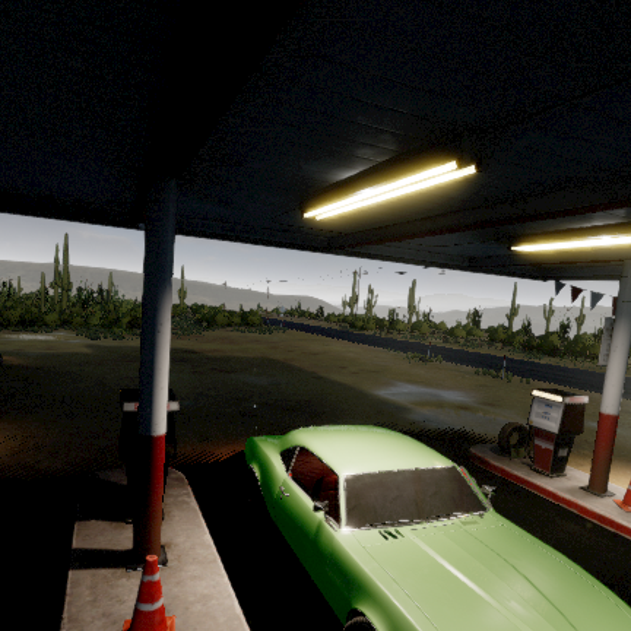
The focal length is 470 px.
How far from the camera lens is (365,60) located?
2573mm

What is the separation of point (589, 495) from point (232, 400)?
9.02 metres

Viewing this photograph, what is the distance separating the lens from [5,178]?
626 cm

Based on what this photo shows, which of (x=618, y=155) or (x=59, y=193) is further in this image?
(x=59, y=193)

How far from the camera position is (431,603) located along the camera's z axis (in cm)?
319

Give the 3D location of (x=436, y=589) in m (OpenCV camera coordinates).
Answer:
(0.90, 2.05, 3.35)

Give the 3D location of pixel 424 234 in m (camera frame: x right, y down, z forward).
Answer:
(1.55, -1.14, 6.83)

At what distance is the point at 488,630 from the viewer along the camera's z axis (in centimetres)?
301

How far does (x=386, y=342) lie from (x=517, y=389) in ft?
72.2

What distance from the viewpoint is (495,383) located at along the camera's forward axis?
66.5 feet

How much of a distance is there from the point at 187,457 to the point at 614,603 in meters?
6.82

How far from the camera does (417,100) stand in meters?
2.99

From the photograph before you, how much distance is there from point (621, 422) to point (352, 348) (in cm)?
2034

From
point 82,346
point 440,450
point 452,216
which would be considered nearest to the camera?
point 452,216

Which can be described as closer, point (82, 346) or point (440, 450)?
point (440, 450)

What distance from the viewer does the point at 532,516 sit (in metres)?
7.08

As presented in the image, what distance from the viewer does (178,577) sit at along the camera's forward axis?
4426mm

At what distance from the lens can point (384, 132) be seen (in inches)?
140

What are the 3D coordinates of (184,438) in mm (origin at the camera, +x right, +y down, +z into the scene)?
(-2698, 2556, 9405)

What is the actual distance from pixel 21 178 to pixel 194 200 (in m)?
2.20

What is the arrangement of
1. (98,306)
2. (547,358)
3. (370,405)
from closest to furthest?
(370,405)
(547,358)
(98,306)

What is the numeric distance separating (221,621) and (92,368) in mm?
15702

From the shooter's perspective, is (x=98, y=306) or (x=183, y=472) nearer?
(x=183, y=472)
